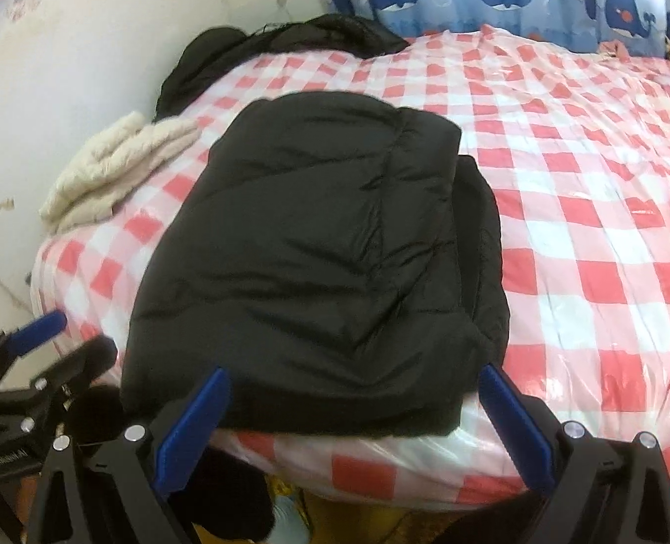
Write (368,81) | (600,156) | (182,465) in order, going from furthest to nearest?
(368,81)
(600,156)
(182,465)

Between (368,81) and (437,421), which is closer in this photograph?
(437,421)

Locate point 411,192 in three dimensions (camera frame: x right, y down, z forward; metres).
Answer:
(0.055, -0.059, 0.211)

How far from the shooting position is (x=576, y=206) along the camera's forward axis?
0.290 metres

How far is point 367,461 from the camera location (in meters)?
0.211

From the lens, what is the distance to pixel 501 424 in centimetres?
8.4

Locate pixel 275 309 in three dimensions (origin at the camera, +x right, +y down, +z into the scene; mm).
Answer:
(-35, 22, 174)

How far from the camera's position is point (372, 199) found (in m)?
0.207

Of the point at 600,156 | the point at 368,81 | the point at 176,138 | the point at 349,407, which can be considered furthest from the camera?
the point at 368,81

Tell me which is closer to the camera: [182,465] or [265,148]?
[182,465]

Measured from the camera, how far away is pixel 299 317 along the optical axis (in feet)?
0.558

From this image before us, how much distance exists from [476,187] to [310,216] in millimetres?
205

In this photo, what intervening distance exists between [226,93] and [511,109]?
786 mm

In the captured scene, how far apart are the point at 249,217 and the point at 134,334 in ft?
0.389

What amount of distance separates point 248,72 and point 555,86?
93.9 centimetres

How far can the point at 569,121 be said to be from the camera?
0.414 meters

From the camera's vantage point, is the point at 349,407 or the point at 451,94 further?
the point at 451,94

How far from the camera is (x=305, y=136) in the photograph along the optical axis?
23.9cm

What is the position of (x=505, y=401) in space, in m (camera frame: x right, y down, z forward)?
(0.057, 0.044, 0.084)

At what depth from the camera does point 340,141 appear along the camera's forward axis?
0.235 metres

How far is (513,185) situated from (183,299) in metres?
0.405

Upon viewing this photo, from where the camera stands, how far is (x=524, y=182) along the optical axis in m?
0.346

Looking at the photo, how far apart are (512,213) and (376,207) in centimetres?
22.2
